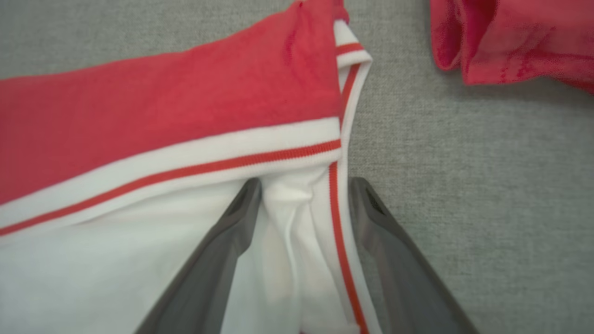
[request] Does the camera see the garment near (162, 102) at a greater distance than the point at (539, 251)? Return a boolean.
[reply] true
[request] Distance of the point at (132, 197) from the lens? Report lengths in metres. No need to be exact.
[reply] 0.10
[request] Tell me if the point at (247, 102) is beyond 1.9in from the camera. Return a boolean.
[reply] true
